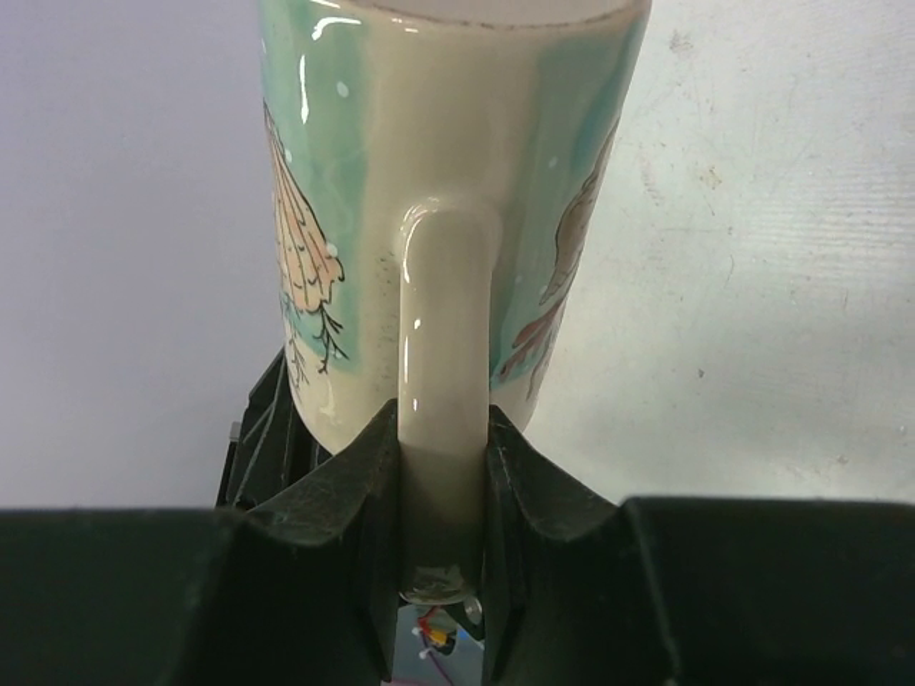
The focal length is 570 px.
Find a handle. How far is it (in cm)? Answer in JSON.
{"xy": [449, 235], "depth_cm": 11.0}
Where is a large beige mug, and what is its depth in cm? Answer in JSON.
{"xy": [439, 129], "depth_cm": 10.2}
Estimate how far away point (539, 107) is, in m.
0.104
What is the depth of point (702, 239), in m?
0.366
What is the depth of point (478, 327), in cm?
11.2
